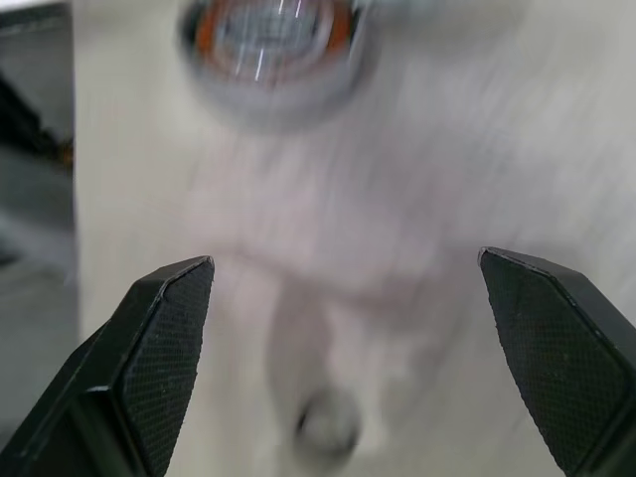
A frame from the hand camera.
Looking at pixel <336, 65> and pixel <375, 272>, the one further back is pixel <336, 65>.
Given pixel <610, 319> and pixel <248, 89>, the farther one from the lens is pixel <248, 89>.
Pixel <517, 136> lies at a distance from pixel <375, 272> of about 3.8 in.
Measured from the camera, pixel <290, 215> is 6.6 in away.
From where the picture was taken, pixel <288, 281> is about 6.0 in away.
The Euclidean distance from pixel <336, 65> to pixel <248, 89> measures 1.7 in.
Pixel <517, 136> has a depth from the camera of 7.1 in.
